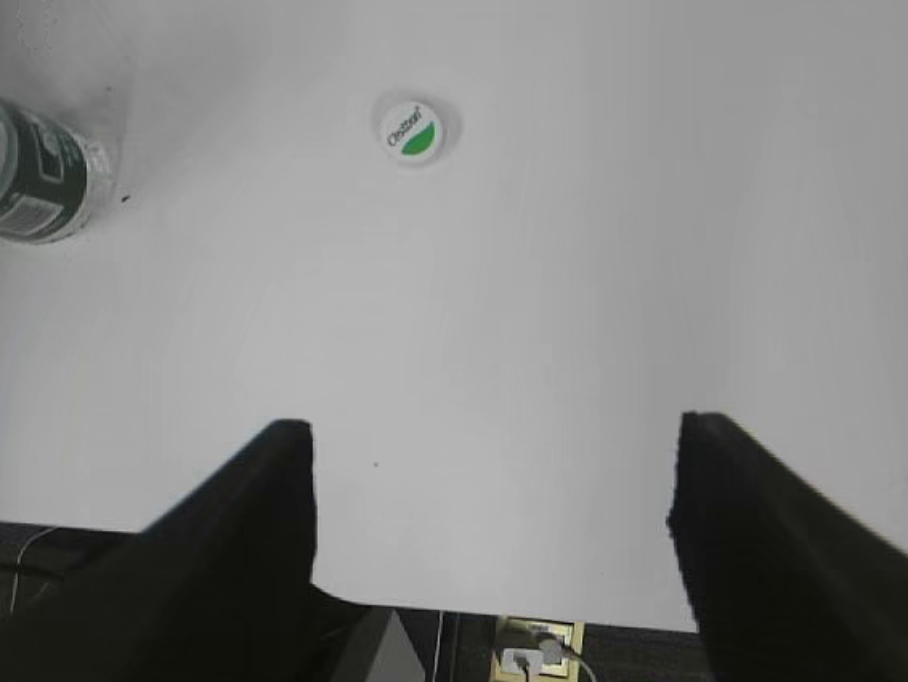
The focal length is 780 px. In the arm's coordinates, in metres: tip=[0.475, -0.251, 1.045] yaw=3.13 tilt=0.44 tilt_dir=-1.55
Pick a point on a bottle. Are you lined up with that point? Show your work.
Bottle: at (48, 174)
Spot straight below the gripper: (494, 366)
Gap right in the image: about -0.183 m
Gap up in the image: about 0.083 m
Image right, in the arm's axes = (cos(yaw), sin(yaw)) = (cos(3.13), sin(3.13)) = (-1.000, 0.012)
Image up, in the arm's axes = (-sin(yaw), cos(yaw)) = (-0.012, -1.000)
Move = gap right * image right + gap up * image up = -0.183 * (-1.000, 0.012) + 0.083 * (-0.012, -1.000) = (0.182, -0.085) m
Goal = tip + move = (0.475, -0.251) + (0.182, -0.085) = (0.657, -0.336) m
Length of the move = sqrt(0.182^2 + (-0.085)^2) = 0.201 m
Lined up (within 0.02 m)? 0.201 >= 0.02, so no
